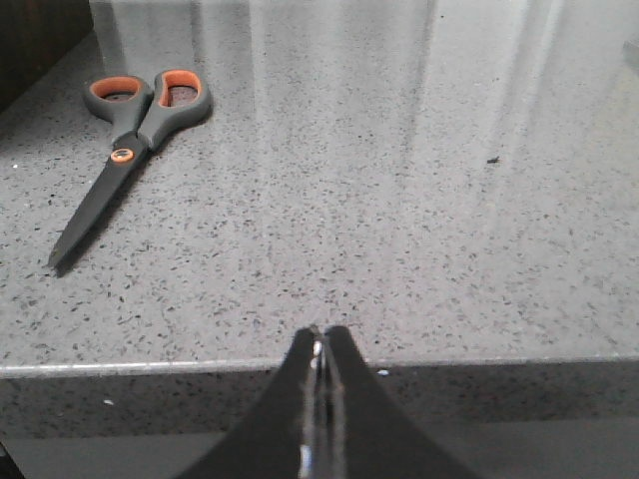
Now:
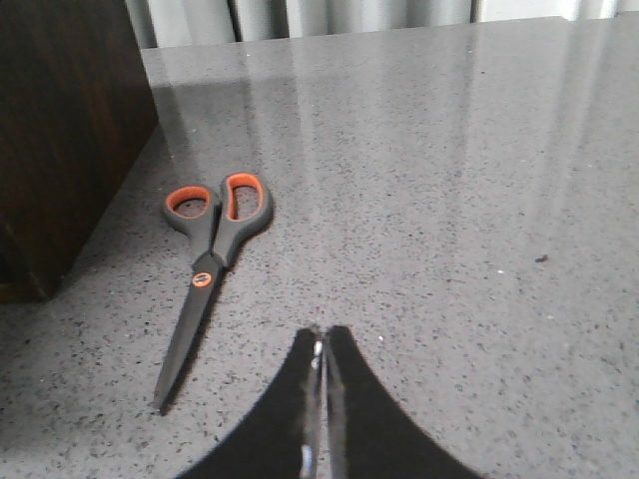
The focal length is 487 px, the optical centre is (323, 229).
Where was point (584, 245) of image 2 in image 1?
[536, 152]
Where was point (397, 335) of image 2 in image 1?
[339, 217]
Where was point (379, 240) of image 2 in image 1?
[327, 139]
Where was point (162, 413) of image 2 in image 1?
[58, 275]
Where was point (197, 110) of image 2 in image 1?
[137, 22]
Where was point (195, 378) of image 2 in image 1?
[103, 245]
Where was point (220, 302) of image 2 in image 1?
[141, 181]
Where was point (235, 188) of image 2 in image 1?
[171, 86]
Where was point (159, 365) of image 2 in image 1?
[60, 232]
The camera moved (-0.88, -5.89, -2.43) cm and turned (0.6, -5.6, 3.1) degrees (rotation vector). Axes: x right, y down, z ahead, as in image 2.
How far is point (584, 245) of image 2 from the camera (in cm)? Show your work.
Same point in image 1: (536, 152)
Lens distortion: small
With the camera's turn undone = (536, 152) rotated by (-0.6, 5.6, -3.1) degrees = (590, 140)
Parallax in y = 140 - 245 = -105 px
Pixels from centre = 140 - 229 = -89 px
Depth = (focal length × move down - pixels from centre × move ahead) / parallax = (487 × (-5.89) - (-89) × (-2.43)) / (-105) = (-2868.43 - 216.27) / (-105) = -3084.7 / (-105) = 29.4 cm
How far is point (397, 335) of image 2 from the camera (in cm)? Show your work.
Same point in image 1: (339, 217)
Lens distortion: small
With the camera's turn undone = (339, 217) rotated by (-0.6, 5.6, -3.1) degrees = (386, 220)
Parallax in y = 220 - 335 = -115 px
Pixels from centre = 220 - 229 = -9 px
Depth = (focal length × move down - pixels from centre × move ahead) / parallax = (487 × (-5.89) - (-9) × (-2.43)) / (-115) = (-2868.43 - 21.87) / (-115) = -2890.3 / (-115) = 25.1 cm
